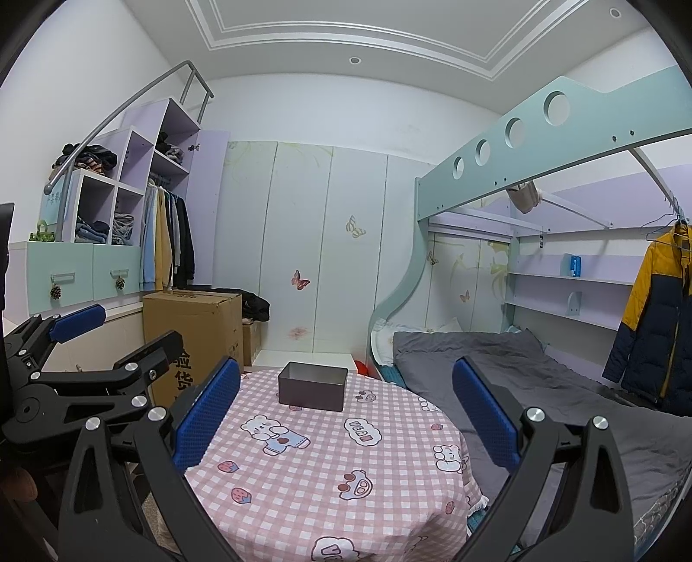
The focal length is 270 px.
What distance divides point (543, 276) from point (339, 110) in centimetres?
192.1

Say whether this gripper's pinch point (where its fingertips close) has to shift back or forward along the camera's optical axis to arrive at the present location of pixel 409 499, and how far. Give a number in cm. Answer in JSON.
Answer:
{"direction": "forward", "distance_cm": 14.0}

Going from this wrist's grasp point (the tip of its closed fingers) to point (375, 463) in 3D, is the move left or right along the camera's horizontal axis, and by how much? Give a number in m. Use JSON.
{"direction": "right", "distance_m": 0.048}

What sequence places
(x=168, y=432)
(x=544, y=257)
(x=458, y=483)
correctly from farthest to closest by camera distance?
1. (x=544, y=257)
2. (x=458, y=483)
3. (x=168, y=432)

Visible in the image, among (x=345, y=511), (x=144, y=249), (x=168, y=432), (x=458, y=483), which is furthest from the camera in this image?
(x=144, y=249)

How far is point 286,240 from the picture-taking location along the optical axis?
1.731m

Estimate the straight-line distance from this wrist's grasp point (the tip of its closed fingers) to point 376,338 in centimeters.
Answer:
163.7

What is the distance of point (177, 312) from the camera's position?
0.995 metres

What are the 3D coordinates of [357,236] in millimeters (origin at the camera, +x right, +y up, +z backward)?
(85, 307, -1778)

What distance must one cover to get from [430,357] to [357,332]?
58.2cm

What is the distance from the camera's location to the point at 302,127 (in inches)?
66.72

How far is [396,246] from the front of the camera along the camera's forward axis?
5.931ft

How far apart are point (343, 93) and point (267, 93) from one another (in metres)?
0.598

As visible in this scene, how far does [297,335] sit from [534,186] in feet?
5.332

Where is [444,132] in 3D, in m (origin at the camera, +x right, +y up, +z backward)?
(0.804, 1.204, -1.813)

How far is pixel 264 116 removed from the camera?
165.4cm

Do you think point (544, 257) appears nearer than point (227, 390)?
No

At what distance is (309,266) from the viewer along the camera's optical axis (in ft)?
5.774

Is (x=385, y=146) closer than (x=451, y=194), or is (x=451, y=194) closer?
(x=451, y=194)

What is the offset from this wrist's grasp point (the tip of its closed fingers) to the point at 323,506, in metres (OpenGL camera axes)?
(-0.028, -0.254, -0.127)

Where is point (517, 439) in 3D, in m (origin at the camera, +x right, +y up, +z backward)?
(0.054, -0.049, -0.060)

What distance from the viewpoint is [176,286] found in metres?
1.402

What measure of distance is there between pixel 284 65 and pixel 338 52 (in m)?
0.451

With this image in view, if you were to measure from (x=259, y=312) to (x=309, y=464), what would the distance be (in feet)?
4.178

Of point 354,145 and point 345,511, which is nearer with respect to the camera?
point 345,511

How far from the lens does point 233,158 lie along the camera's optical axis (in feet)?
5.387

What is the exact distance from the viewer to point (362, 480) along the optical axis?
0.314 metres
